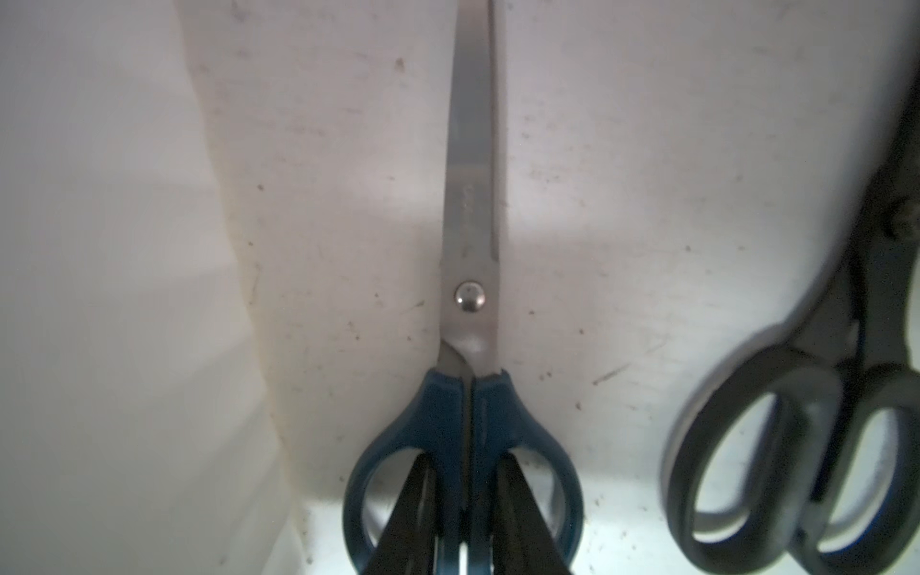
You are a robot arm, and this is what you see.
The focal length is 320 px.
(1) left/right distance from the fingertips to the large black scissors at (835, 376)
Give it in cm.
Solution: Right by 9.6 cm.
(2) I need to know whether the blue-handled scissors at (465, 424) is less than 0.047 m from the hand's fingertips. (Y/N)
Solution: Y.
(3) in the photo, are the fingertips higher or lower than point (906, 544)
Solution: Higher.
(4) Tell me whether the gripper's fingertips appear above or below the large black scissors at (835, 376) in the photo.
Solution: Below.
